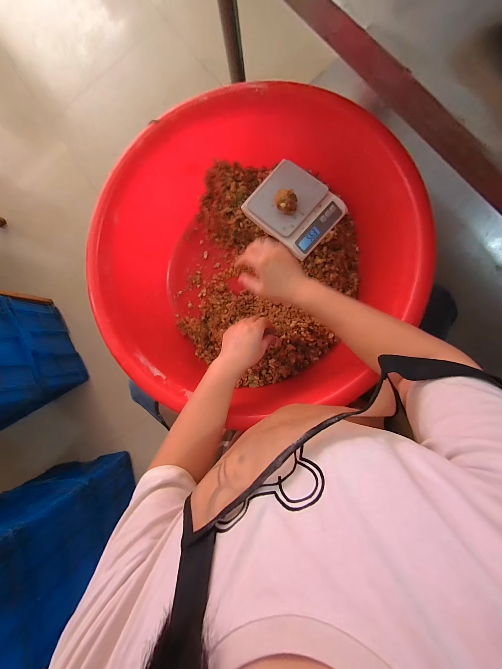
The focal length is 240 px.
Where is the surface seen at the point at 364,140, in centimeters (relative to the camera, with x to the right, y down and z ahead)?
(20.4, -34.8, 43.1)

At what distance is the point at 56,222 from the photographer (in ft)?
4.398

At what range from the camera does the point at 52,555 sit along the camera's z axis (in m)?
0.774

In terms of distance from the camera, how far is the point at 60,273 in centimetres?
136.2

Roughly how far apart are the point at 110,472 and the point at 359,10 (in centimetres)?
142.7

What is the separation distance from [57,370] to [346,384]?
1.452 metres

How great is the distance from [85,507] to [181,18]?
2318 millimetres

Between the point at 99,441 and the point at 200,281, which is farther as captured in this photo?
the point at 99,441

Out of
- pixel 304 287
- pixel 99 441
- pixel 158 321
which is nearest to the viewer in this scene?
pixel 304 287

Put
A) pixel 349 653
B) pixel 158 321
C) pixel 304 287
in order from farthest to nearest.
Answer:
1. pixel 158 321
2. pixel 304 287
3. pixel 349 653

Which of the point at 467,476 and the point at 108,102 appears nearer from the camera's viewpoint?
the point at 467,476

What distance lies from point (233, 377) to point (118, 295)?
312mm

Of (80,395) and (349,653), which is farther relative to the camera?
(80,395)

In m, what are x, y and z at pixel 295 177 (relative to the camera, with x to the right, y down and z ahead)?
(0.096, -0.340, 0.523)

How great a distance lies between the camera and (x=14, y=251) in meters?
1.304

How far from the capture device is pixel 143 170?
496mm

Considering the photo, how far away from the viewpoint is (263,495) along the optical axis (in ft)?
0.728

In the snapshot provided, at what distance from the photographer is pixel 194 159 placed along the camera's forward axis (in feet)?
1.776

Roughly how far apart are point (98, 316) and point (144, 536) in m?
0.383

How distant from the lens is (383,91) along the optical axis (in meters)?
0.341

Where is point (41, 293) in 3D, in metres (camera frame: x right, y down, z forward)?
(-1.135, -0.222, 1.303)

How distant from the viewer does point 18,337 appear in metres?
0.958

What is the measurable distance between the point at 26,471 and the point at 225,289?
1646 mm
